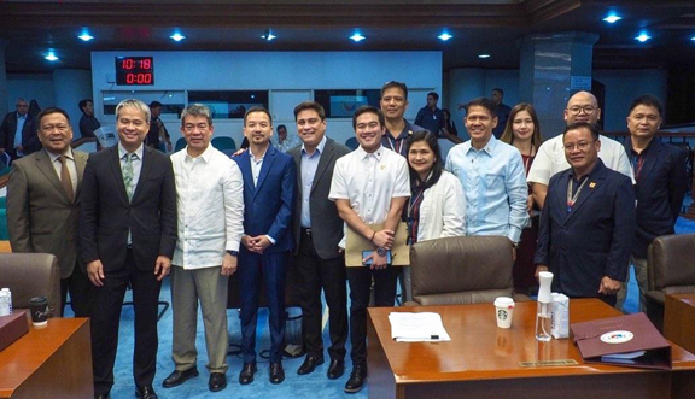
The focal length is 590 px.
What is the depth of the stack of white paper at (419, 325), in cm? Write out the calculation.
Edge pixels: (390, 326), (444, 327)
Actual size ≈ 20.2 cm
Size in the image = √((444 − 390)² + (327 − 326)²) = 54 px
Distance from the camera = focal length × actual size / size in the image = 590 × 20.2 / 54 = 220.7 cm
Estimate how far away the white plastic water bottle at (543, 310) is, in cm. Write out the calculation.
Edge pixels: (544, 270), (543, 341)
Actual size ≈ 26.0 cm
Size in the image = √((544 − 543)² + (341 − 270)²) = 71 px
Distance from the camera = focal length × actual size / size in the image = 590 × 26.0 / 71 = 216.1 cm
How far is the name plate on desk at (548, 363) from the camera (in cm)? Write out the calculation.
Edge pixels: (519, 364), (577, 362)
Actual size ≈ 19.0 cm
Size in the image = √((577 − 519)² + (364 − 362)²) = 58 px
Distance from the camera = focal length × actual size / size in the image = 590 × 19.0 / 58 = 193.3 cm
